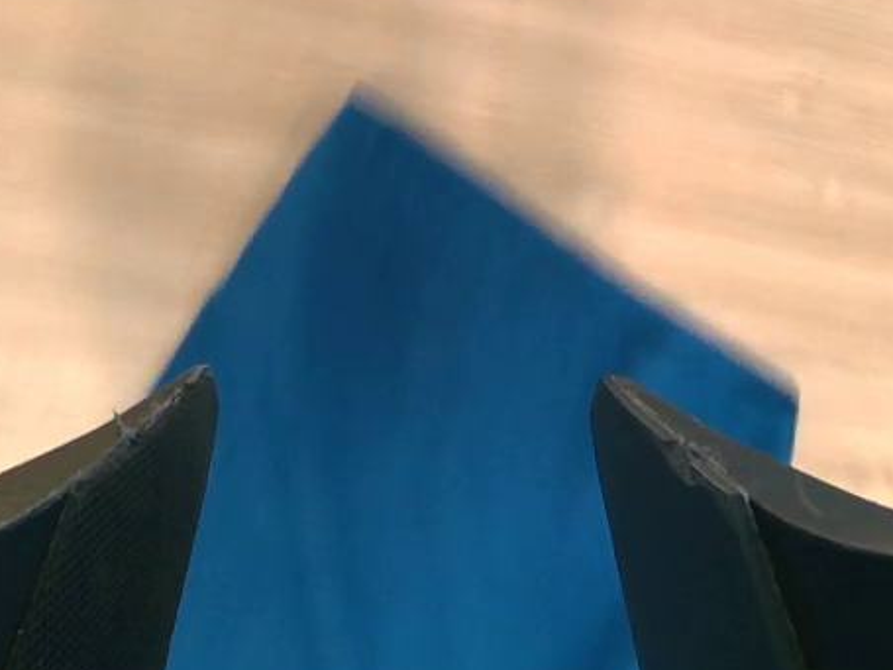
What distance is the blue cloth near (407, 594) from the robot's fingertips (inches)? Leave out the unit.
3.7

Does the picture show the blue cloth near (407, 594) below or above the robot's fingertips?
below

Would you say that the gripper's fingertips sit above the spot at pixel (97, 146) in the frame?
no

